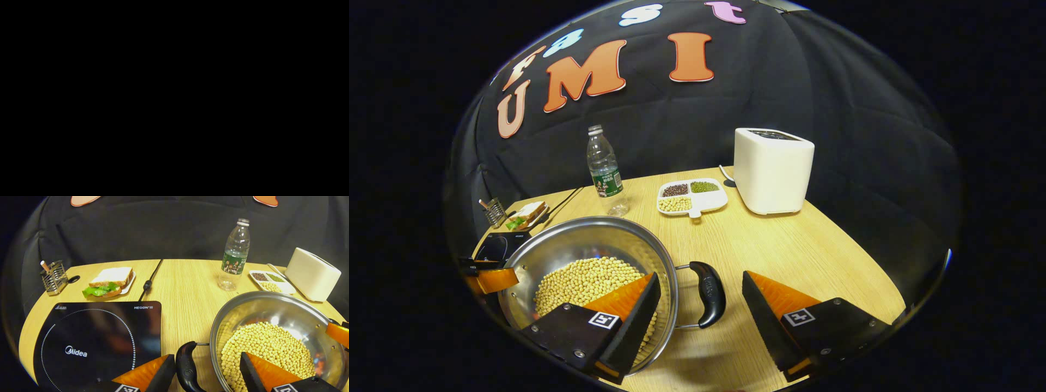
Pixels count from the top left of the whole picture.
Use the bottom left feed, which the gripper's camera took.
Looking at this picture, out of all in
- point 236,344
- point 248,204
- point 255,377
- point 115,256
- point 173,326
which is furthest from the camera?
point 115,256

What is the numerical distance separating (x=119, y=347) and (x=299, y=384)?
0.212m

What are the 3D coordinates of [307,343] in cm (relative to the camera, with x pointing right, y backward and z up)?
(27.1, -16.4, -12.1)

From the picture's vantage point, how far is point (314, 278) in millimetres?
282

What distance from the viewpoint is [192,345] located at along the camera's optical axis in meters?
0.151

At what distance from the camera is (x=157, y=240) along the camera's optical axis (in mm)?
553

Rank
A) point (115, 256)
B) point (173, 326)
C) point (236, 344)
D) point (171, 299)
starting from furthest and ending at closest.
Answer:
point (115, 256) > point (171, 299) > point (173, 326) > point (236, 344)

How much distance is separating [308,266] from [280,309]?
307 mm

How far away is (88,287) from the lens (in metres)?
0.335

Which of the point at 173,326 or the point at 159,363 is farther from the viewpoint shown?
the point at 173,326

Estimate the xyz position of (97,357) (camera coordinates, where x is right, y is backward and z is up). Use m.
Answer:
(-0.120, -0.158, -0.100)

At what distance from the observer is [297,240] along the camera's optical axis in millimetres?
495

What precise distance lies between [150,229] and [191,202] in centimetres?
21.5

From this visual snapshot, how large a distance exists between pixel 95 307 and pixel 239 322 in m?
0.288

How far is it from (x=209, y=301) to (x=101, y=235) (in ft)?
2.001

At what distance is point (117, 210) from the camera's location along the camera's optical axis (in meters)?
0.468

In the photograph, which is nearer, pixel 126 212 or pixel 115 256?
pixel 126 212

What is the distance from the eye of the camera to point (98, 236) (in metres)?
0.545

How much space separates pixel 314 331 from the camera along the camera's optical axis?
16.4 centimetres

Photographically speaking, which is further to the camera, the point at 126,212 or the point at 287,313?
the point at 126,212

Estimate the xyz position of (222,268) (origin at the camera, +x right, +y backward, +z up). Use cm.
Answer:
(13.3, -36.2, 8.1)

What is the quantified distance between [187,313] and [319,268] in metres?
0.471

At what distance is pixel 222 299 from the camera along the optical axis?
1.142 ft
